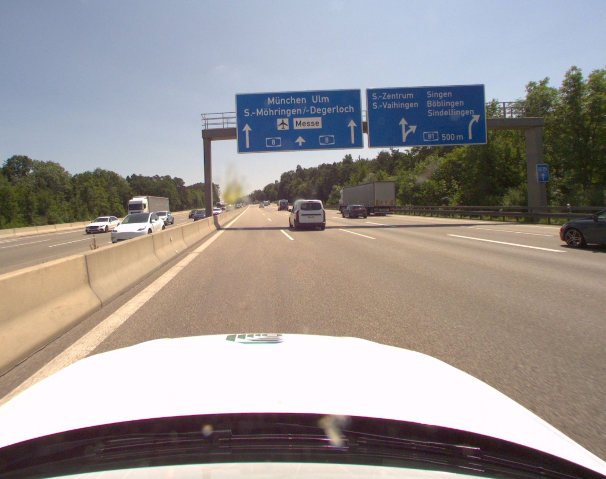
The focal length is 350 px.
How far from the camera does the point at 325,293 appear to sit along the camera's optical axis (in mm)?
6068

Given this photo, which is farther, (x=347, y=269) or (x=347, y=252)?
(x=347, y=252)

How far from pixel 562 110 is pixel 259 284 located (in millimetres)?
36670

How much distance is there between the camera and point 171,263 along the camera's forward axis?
8710mm

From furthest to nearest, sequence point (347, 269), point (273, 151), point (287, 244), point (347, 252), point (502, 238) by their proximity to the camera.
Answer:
point (273, 151) → point (502, 238) → point (287, 244) → point (347, 252) → point (347, 269)

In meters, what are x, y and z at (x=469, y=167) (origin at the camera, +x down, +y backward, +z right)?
(-8.96, -46.08, 20.13)

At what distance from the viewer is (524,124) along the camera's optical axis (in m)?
26.9

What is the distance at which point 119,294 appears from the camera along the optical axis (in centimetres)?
561

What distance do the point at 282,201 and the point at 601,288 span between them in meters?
72.7

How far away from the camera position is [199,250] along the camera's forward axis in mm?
11495

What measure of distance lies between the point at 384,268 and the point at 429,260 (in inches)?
73.7

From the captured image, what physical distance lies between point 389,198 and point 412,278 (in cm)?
3319

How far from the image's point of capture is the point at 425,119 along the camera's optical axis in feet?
83.5

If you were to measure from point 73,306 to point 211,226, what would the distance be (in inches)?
606

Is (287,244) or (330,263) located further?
(287,244)

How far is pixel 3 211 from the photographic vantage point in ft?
189

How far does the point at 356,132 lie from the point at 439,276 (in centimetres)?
1914

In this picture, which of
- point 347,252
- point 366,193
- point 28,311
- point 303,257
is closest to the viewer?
point 28,311

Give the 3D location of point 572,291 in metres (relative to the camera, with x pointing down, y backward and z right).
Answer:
(0.79, -6.52, 4.29)

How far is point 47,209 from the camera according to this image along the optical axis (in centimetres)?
6592

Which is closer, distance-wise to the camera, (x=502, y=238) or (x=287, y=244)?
(x=287, y=244)

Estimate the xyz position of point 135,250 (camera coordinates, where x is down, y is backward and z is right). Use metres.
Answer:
(0.26, -7.00, -3.61)

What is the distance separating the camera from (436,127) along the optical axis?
84.1 feet
